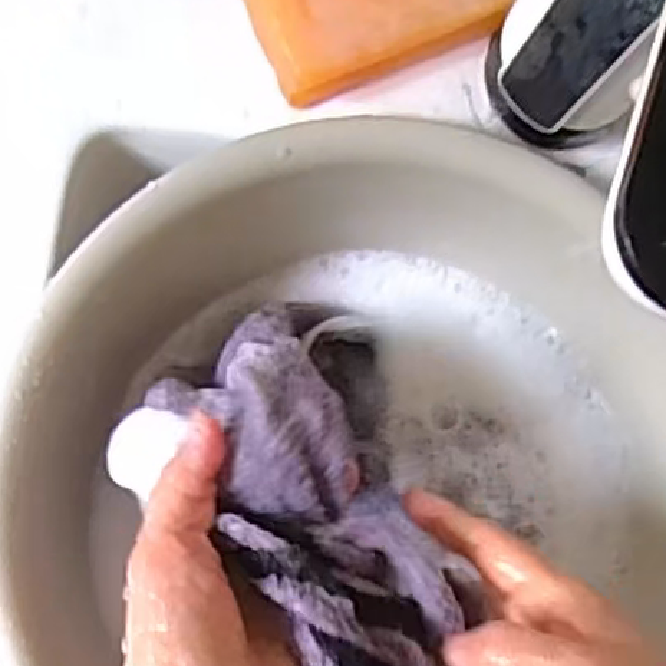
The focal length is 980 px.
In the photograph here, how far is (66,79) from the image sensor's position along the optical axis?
43.7cm

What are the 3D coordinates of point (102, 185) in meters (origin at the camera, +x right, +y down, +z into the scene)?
(-0.098, -0.059, 0.434)

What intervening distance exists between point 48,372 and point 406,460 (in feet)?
0.60

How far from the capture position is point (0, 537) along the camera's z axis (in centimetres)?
36.9

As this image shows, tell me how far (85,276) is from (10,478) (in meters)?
0.09

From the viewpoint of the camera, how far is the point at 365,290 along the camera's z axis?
50.1cm

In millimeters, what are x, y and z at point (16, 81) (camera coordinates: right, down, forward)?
(-131, -100, 431)

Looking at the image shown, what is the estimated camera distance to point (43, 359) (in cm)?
38.8

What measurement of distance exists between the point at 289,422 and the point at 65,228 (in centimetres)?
14.2

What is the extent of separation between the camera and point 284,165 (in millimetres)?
425

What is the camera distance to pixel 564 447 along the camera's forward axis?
0.48 metres

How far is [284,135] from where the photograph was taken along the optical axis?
41.9 centimetres

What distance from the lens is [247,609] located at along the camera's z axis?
0.34 m

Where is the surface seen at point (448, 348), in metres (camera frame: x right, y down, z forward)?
(0.058, 0.010, 0.498)

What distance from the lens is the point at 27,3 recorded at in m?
0.43

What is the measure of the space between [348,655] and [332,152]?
21.0 centimetres
